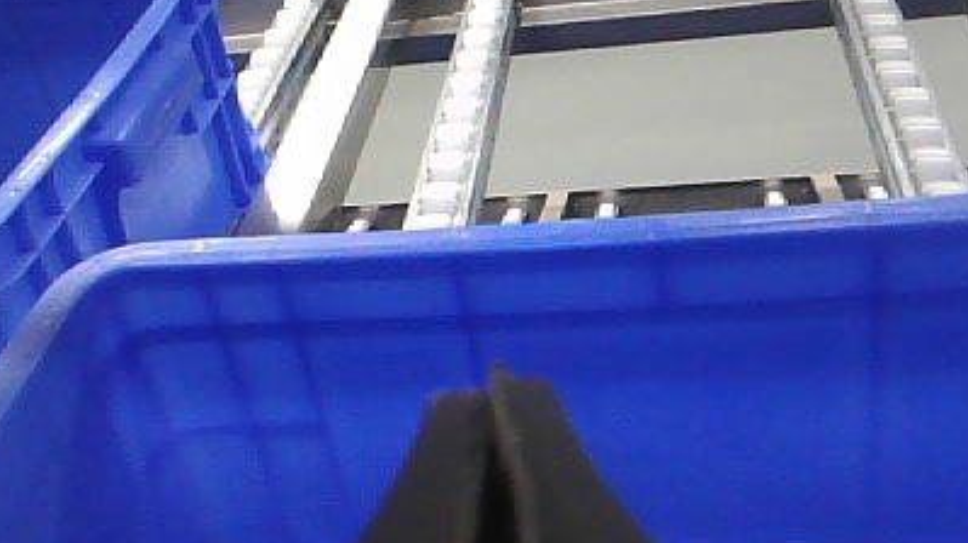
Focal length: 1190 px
(1) find the forward offset of the blue box at [937, 437] from the fingertips along the approach axis
Solution: 27.0 cm
(2) Looking at this frame, should the TCP go left to align with the blue box at [937, 437]?
Solution: no
